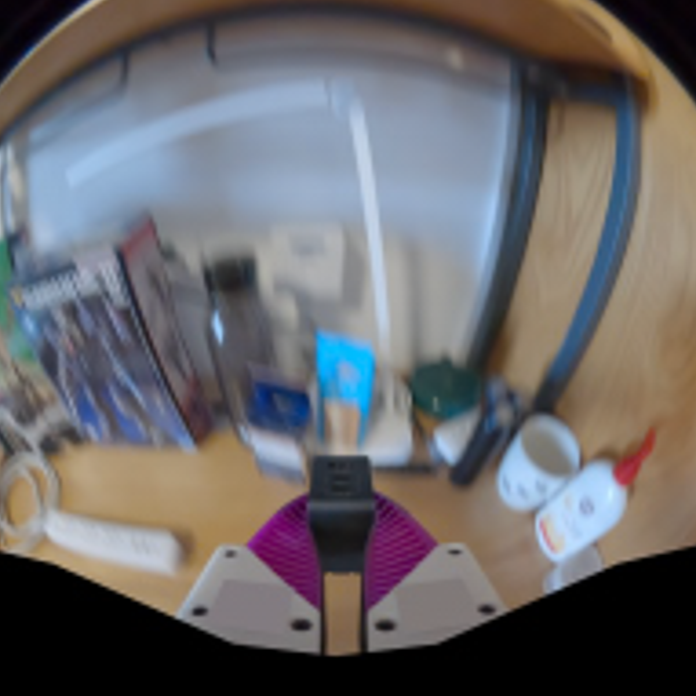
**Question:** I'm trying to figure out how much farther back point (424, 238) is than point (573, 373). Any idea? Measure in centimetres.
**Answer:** 10.5

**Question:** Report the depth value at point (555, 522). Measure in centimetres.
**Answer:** 27.4

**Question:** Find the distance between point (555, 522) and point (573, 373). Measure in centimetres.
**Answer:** 19.0

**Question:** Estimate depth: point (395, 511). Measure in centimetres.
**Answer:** 12.1

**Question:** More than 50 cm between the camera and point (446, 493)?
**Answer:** no

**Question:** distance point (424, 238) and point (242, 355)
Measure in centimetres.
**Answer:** 30.4

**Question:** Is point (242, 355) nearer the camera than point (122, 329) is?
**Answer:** no

